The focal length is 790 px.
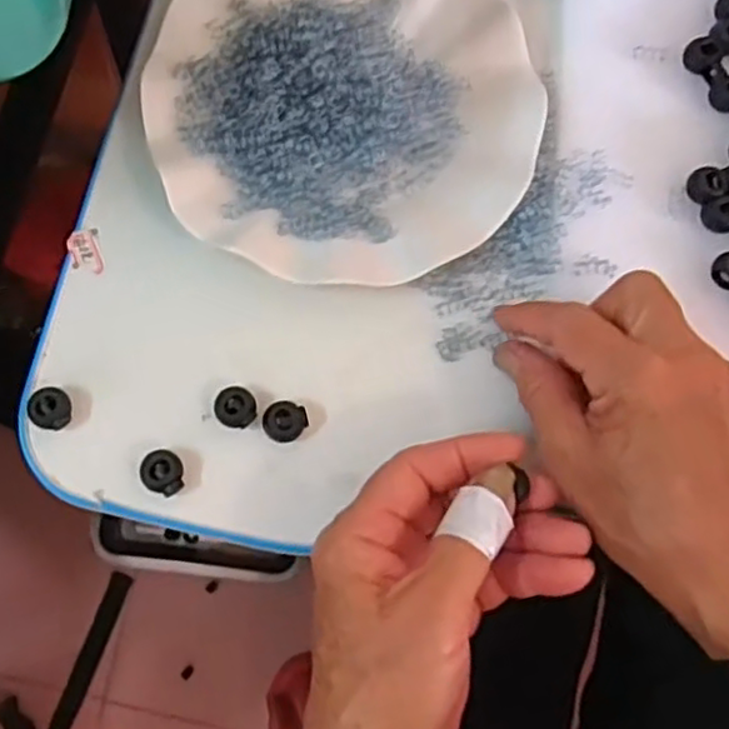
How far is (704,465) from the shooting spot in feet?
0.961

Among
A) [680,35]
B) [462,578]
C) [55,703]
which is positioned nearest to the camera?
[462,578]

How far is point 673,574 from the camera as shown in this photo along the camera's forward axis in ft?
0.960

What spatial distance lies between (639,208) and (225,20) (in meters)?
0.219

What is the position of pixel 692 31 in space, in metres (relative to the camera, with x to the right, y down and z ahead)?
(0.165, -0.170, 0.408)

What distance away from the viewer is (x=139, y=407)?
0.344m

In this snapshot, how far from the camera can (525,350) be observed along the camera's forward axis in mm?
355

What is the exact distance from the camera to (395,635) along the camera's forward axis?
0.273m

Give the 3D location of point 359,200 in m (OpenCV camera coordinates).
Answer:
(-0.003, -0.078, 0.372)

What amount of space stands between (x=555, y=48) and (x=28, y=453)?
327 mm

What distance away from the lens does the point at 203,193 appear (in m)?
0.350

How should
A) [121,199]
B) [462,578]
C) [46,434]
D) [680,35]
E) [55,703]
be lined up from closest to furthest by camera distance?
[462,578] → [46,434] → [121,199] → [680,35] → [55,703]

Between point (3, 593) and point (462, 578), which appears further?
point (3, 593)

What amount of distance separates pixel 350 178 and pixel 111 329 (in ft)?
0.433

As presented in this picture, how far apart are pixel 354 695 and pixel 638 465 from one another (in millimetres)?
127

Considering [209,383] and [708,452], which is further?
[209,383]

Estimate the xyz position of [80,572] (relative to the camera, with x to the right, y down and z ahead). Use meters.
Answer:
(-0.337, 0.244, 0.924)

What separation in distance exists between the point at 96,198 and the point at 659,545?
0.280 metres

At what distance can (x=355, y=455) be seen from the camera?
35.3 centimetres

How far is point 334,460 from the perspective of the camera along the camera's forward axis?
35.0cm

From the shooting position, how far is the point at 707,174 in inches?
15.09

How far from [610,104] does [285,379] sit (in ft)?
0.691

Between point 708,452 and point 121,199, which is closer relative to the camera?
point 708,452
